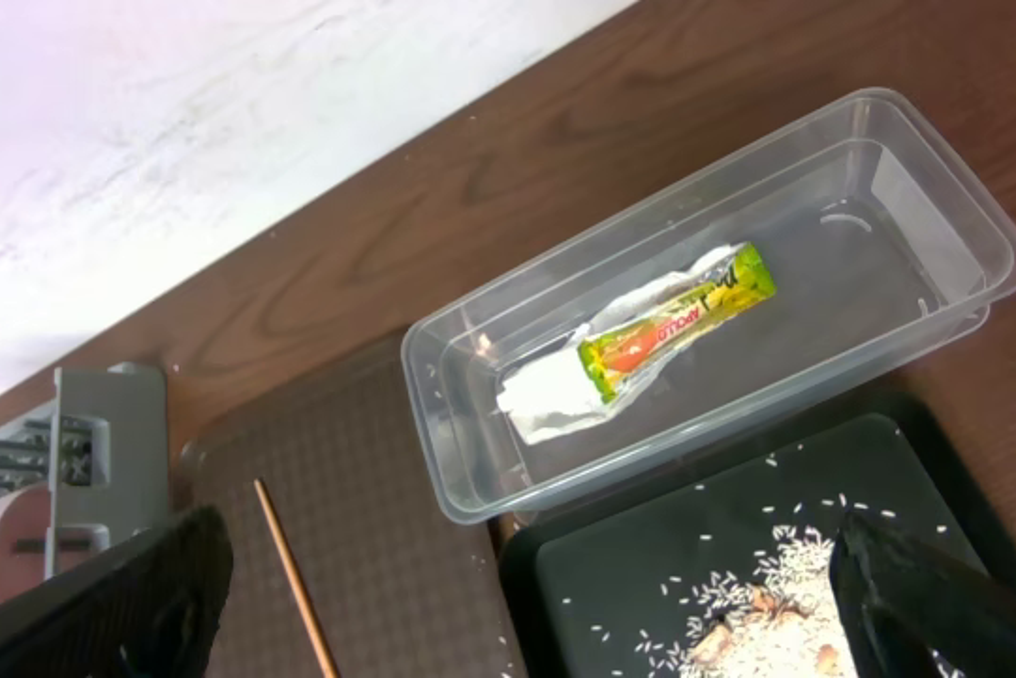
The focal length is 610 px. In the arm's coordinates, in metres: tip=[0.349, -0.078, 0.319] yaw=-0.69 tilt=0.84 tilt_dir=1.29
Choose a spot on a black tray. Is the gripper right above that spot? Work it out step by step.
Black tray: at (589, 564)
Where the gripper would land: (732, 547)
Offset right in the picture ≈ -0.093 m
Offset up in the picture ≈ -0.012 m
Picture right, in the arm's axes = (cos(yaw), sin(yaw)) = (cos(-0.69), sin(-0.69)) = (0.771, -0.637)
Picture up, in the arm's axes = (-sin(yaw), cos(yaw)) = (0.637, 0.771)
Move = offset right · picture right + offset up · picture up = -0.093 · (0.771, -0.637) + (-0.012) · (0.637, 0.771) = (-0.079, 0.050) m
New position = tip + move = (0.349, -0.078) + (-0.079, 0.050) = (0.270, -0.028) m
Length of the move = √((-0.079)² + 0.050²) = 0.093 m
Lined up (within 0.02 m)? 0.093 ≥ 0.02, so no
